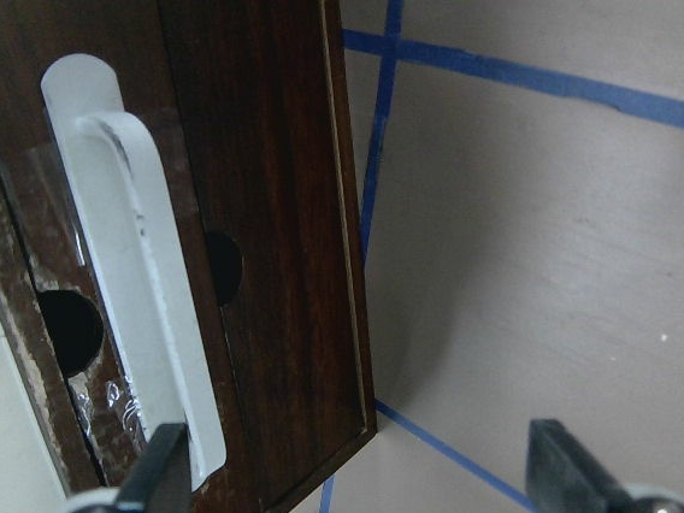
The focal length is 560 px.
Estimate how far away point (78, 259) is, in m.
0.220
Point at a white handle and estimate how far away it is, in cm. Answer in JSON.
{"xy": [110, 157], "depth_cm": 19.8}
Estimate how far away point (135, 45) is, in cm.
22.1
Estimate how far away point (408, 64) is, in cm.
28.6
